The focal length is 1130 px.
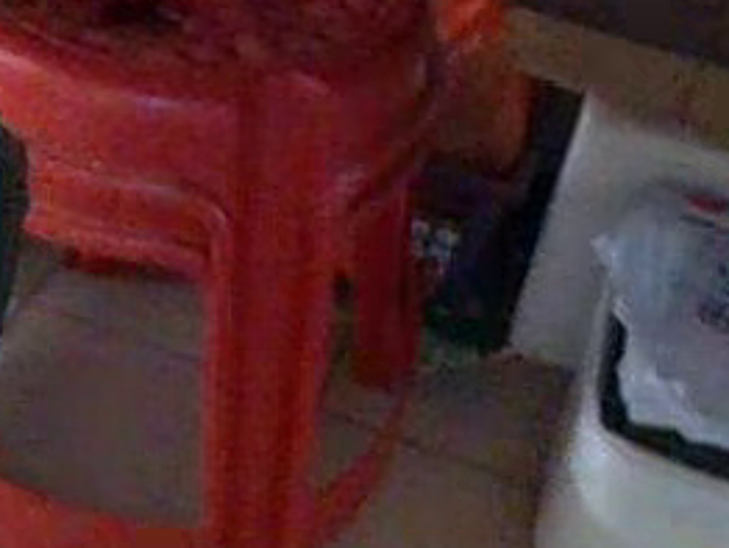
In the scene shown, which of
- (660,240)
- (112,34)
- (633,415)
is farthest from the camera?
(660,240)

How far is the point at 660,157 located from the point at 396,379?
0.943ft

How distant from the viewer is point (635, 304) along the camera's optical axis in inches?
30.39

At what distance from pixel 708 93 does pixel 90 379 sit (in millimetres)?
558

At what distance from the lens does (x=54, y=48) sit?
0.55 m

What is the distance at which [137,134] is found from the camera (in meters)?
0.55

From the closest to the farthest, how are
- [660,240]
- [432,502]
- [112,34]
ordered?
[112,34]
[660,240]
[432,502]

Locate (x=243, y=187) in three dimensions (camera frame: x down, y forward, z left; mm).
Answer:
(-44, 571, 61)

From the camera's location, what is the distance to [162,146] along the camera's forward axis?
551mm

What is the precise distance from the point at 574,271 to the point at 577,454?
7.75 inches

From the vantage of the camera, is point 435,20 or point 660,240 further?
point 660,240

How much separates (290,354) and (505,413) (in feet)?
1.33

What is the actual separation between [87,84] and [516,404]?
1.925 ft

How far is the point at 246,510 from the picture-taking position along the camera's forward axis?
728 mm

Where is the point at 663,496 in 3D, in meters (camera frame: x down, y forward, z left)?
(0.143, 0.773, -0.194)

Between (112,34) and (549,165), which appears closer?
(112,34)

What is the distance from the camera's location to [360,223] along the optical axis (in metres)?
0.63

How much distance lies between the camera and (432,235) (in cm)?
101.2

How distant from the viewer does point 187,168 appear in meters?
0.56

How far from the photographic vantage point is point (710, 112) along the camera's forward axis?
2.838 ft

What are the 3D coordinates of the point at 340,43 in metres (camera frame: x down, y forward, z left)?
(-0.122, 0.589, 0.012)

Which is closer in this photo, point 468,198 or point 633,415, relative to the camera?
point 633,415

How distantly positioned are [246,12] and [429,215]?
0.43 metres
